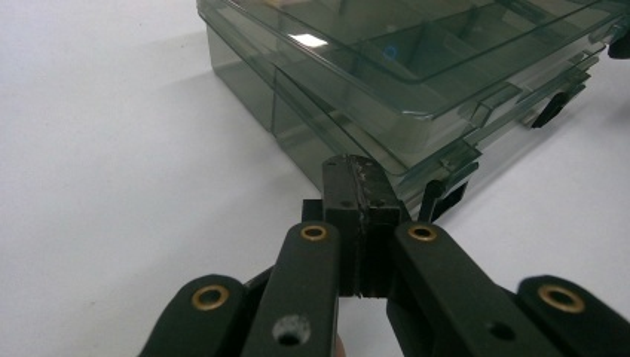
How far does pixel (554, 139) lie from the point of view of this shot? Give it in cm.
19.7 cm

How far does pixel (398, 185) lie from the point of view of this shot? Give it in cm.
11.0 cm

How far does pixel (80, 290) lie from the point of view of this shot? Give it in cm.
10.5 cm

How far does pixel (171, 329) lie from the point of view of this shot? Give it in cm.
5.0 cm

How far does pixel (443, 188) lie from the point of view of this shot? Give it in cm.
12.0 cm

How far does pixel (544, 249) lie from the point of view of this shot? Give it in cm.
14.5 cm

